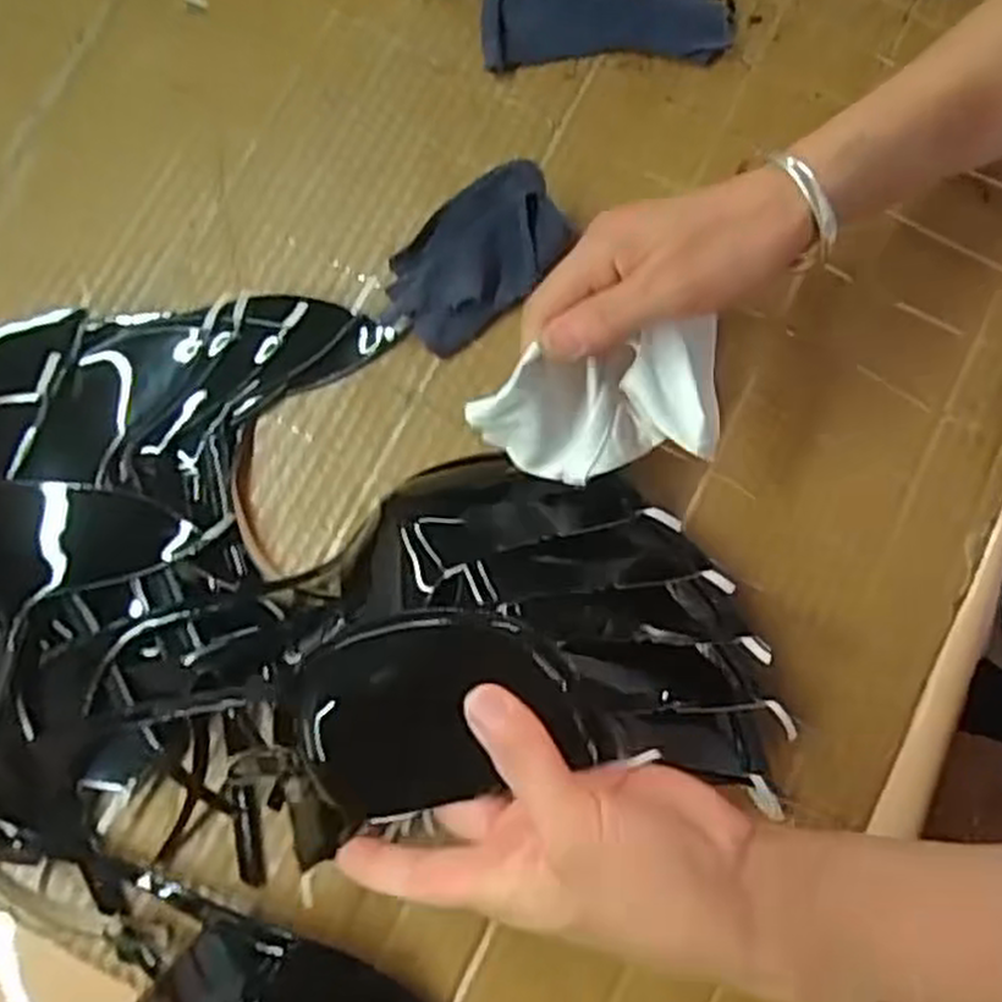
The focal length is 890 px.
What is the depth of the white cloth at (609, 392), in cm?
38.1
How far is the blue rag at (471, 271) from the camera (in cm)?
44.6
